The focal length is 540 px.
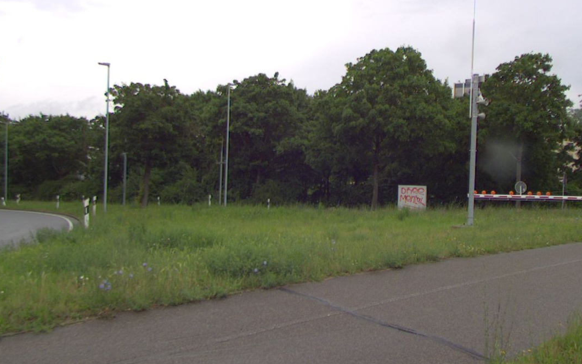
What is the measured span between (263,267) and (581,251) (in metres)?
7.55

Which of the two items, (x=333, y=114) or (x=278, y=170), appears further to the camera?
(x=278, y=170)

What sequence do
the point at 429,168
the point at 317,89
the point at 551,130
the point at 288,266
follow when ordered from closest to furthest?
the point at 288,266 → the point at 551,130 → the point at 429,168 → the point at 317,89

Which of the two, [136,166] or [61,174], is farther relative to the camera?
[61,174]

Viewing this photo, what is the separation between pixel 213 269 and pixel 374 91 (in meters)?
34.5

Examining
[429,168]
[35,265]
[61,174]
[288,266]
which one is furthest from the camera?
[61,174]

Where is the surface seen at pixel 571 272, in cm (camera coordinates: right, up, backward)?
(442, -137, -850)

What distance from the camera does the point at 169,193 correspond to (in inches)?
2176

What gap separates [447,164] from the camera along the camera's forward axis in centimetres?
4705

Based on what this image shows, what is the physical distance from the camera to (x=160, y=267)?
740 cm

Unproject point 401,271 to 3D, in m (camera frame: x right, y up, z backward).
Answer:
(1.66, -1.29, -8.14)

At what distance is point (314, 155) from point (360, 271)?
156 ft

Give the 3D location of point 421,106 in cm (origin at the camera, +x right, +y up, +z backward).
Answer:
(940, 518, -3908)

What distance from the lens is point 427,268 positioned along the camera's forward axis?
844 cm

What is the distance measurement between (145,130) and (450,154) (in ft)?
87.1

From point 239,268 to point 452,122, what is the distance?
117 feet

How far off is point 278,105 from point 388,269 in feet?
153

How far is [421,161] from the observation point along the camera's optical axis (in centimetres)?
5126

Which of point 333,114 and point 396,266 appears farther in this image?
point 333,114

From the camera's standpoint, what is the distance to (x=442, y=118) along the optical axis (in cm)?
3923

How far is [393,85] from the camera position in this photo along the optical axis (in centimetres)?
4320

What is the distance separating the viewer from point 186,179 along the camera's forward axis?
55357 mm

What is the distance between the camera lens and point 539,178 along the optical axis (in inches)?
1838
